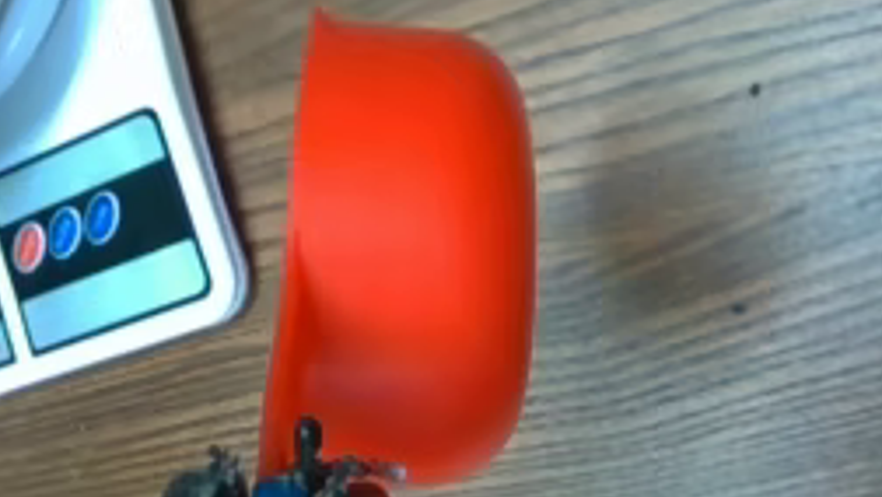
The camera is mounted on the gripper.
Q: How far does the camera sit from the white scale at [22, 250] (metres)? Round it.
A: about 0.34 metres
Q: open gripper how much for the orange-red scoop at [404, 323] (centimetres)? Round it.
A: about 3 centimetres
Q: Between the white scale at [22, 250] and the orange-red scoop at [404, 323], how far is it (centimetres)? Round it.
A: about 23 centimetres
